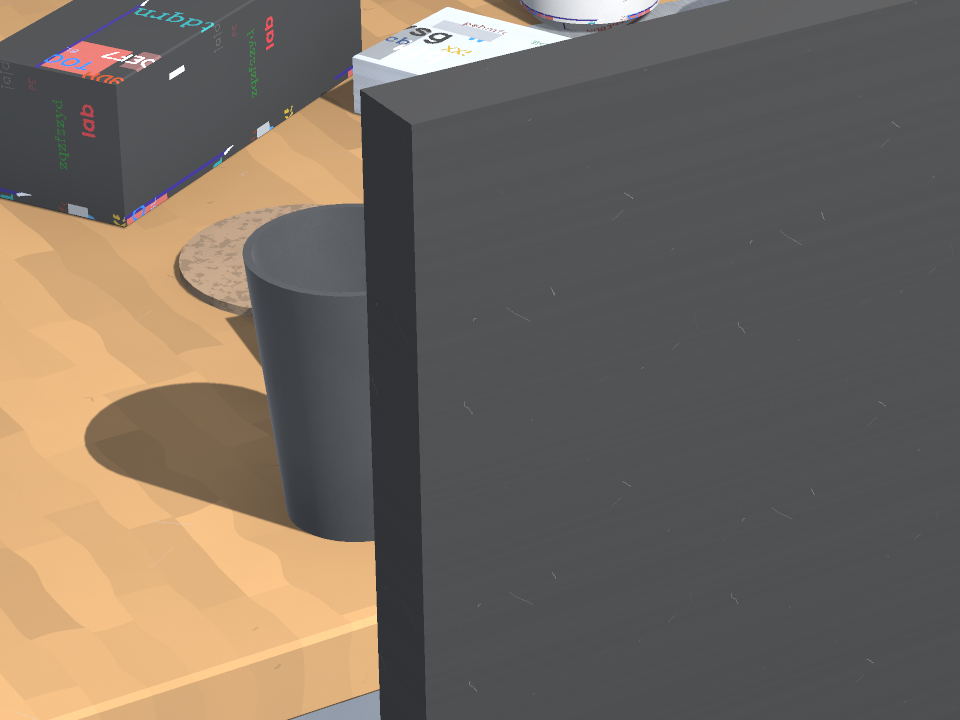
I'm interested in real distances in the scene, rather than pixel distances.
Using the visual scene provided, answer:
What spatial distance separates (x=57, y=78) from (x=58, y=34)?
0.039m

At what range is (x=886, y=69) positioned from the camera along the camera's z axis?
691mm

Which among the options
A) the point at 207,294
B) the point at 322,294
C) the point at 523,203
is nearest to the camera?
the point at 523,203

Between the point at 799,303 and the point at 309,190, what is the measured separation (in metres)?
0.729

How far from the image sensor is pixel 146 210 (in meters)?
1.397

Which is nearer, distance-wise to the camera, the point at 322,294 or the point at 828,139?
the point at 828,139

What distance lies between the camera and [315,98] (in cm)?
150.0

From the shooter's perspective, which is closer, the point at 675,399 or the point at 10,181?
the point at 675,399

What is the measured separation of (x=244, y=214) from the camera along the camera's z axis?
4.552 ft

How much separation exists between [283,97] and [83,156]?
125 mm

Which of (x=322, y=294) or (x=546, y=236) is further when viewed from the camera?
(x=322, y=294)

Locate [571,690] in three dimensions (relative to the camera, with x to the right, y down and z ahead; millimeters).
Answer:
(19, 70, 715)

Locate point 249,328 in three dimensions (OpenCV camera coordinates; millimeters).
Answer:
(-89, -12, 1305)

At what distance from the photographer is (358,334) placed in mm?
1114

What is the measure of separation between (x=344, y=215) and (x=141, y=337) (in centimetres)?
16.1

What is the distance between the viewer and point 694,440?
704 mm

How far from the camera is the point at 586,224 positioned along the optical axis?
666mm

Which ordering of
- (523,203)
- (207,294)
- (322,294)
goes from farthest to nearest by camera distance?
(207,294) → (322,294) → (523,203)

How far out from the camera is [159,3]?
1432mm

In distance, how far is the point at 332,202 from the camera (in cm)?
140.6

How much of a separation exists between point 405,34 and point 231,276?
8.02 inches

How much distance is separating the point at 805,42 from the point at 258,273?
46.7 cm

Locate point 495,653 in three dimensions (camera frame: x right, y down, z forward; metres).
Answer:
(0.003, 0.061, 0.699)
